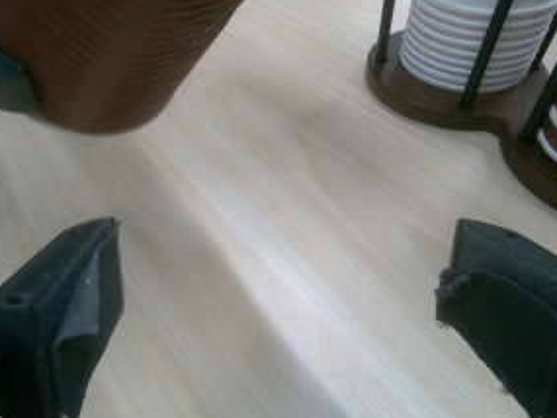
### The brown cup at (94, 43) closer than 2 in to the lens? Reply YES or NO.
NO

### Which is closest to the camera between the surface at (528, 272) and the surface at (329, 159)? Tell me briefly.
The surface at (528, 272) sits closer.

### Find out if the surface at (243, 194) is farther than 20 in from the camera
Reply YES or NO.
NO

